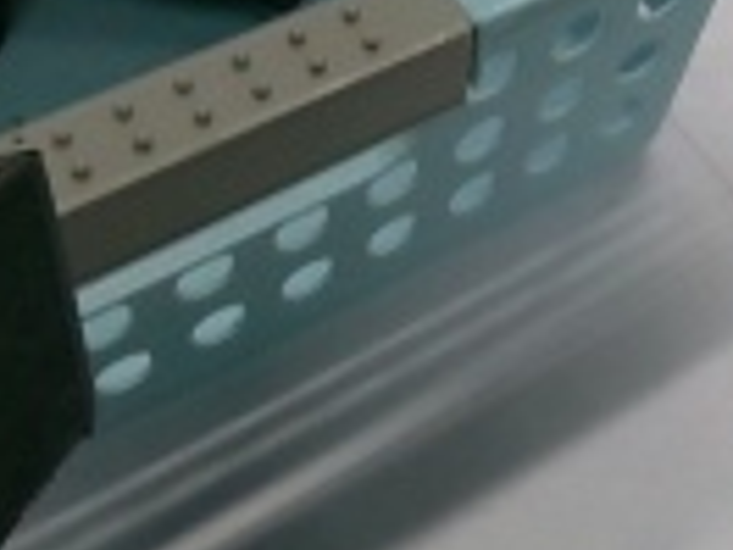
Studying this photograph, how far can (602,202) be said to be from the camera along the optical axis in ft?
0.713

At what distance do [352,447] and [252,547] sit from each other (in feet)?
0.072

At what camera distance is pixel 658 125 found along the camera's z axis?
0.212m

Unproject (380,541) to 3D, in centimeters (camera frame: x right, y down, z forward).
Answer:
(0.3, 4.2, 18.9)

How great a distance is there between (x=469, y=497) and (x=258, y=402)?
38 millimetres

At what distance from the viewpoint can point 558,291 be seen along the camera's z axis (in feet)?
0.685

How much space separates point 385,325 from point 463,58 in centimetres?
8.0

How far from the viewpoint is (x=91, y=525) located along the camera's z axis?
19.3 centimetres

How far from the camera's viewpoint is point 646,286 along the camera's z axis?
0.209m

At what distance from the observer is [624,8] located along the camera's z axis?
0.552 ft

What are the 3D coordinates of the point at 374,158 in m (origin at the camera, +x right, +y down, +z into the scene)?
(0.002, -0.016, 0.166)

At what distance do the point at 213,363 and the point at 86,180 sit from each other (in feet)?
0.261

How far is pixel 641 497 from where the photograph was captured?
19.1 cm

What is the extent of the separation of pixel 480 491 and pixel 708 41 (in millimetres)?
104

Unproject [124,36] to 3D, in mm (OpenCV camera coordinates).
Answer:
(-43, -43, 232)

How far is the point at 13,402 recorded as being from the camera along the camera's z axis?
0.085 meters

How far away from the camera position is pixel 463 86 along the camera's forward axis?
0.456ft
